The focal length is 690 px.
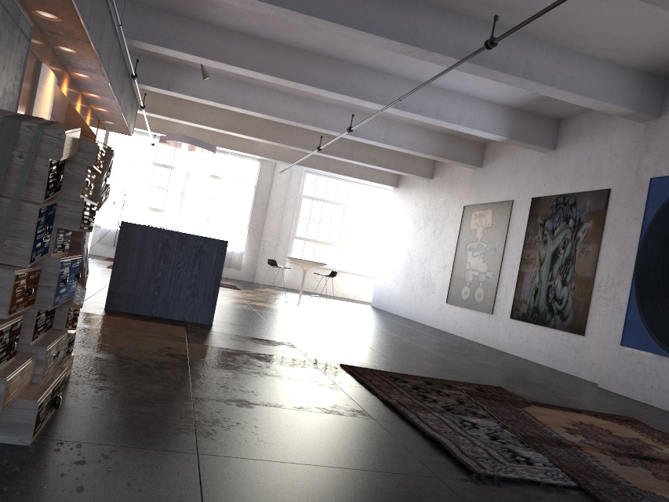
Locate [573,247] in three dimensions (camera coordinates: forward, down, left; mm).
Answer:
(10198, -55, -3592)

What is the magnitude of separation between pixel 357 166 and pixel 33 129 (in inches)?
667

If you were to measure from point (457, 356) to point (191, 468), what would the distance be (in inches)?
275

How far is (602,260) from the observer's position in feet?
30.9

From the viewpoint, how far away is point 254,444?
3.25m

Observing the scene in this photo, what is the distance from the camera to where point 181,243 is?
7795mm

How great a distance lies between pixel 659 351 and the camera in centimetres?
763

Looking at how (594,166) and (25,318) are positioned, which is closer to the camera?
(25,318)

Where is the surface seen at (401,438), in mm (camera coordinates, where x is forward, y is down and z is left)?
(3867, 1057, -380)

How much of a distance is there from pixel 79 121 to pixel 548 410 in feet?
29.4

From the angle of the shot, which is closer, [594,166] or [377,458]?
[377,458]

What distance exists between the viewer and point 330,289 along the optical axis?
73.5 feet

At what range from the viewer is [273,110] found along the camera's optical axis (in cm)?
1324

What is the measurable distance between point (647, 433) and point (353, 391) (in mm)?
2418

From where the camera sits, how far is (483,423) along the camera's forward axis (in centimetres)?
458

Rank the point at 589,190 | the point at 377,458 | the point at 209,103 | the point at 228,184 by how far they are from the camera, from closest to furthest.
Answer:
the point at 377,458, the point at 589,190, the point at 209,103, the point at 228,184

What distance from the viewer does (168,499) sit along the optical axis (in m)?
2.39

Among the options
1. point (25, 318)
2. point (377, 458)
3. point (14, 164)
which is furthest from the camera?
point (377, 458)

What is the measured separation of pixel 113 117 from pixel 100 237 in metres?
9.01

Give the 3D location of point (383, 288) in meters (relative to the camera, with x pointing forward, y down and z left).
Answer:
(19.20, 1.03, -1.38)

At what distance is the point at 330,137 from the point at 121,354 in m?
12.0

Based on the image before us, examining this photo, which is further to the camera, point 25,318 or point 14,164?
point 25,318

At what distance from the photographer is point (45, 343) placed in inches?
123
